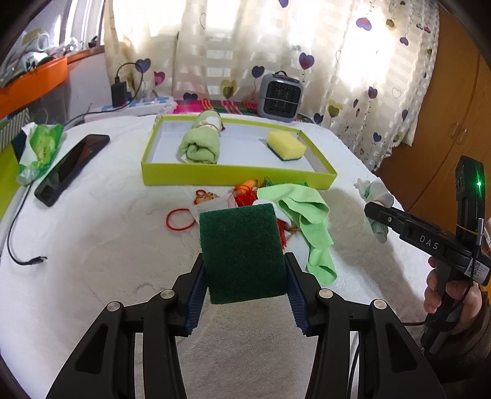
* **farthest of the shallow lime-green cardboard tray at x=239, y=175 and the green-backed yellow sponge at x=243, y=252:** shallow lime-green cardboard tray
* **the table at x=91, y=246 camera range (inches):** 5.8
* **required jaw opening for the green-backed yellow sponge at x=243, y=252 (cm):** 4.5
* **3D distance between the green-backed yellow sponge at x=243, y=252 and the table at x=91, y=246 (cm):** 16.7
